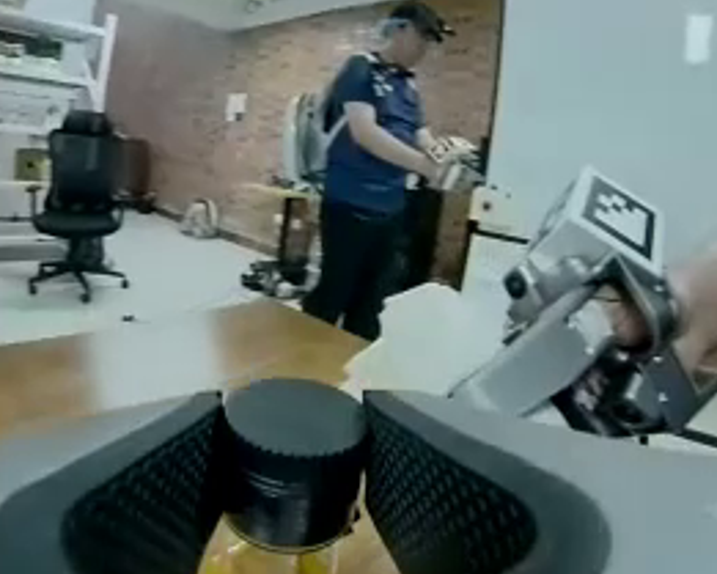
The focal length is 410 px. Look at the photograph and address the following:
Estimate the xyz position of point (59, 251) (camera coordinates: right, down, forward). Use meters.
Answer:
(-2.311, -0.190, 2.728)

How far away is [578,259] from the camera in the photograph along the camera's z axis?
239 millimetres

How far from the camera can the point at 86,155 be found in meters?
2.282

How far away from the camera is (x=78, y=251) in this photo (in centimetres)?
238.0

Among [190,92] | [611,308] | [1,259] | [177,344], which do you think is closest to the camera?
[611,308]

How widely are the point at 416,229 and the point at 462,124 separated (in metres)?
0.862

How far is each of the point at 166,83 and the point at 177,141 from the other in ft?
3.271

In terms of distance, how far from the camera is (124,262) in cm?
298.4

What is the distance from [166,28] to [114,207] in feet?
13.586

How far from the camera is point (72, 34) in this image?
235.6cm

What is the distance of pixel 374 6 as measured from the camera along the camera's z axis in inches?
124.22

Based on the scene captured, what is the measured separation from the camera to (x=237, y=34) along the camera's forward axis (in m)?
4.103

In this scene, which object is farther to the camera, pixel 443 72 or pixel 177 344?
pixel 443 72

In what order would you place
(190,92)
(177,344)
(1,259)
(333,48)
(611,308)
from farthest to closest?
(190,92), (333,48), (1,259), (177,344), (611,308)

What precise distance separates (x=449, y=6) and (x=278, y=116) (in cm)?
196.7

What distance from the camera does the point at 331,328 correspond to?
0.677 m

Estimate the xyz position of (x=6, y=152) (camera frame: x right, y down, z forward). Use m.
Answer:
(-3.558, -1.224, 3.147)

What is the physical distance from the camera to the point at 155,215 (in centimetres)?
483.6

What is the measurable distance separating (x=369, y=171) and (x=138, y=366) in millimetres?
1117

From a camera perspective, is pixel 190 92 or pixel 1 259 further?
pixel 190 92

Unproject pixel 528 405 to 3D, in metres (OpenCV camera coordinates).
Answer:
(0.083, 0.059, 0.202)

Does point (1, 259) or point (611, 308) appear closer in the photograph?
point (611, 308)

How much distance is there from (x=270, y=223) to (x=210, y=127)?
1.577 metres
